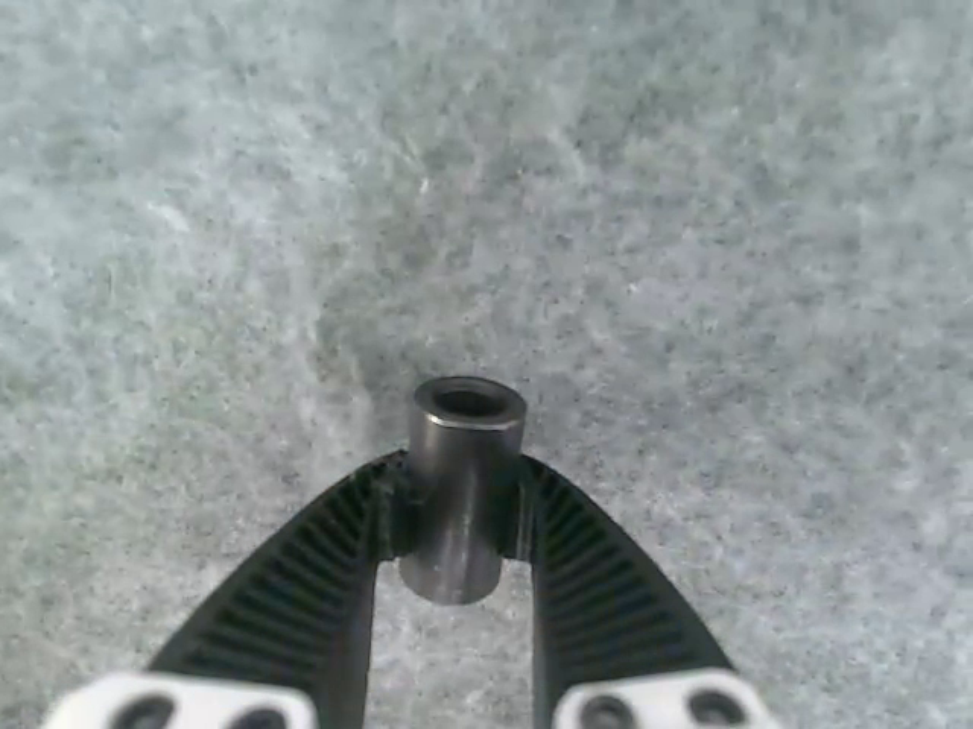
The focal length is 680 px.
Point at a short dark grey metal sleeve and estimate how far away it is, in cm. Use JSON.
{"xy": [464, 418], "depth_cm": 10.8}
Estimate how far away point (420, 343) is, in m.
0.13
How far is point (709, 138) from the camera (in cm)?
12.0
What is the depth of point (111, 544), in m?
0.15
